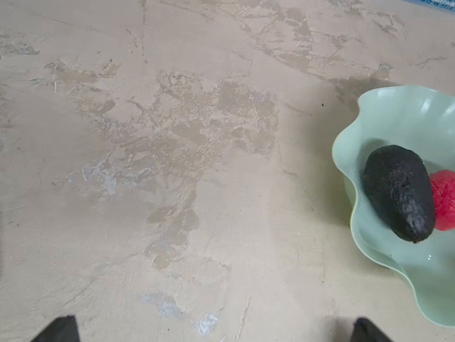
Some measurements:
### If a plan requires the avocado to be right of the gripper in the camera view, is that requirement met? Return JSON.
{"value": "yes"}

### When laying out callouts, which side of the avocado, left or right, is nearer the gripper? Return JSON.
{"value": "left"}

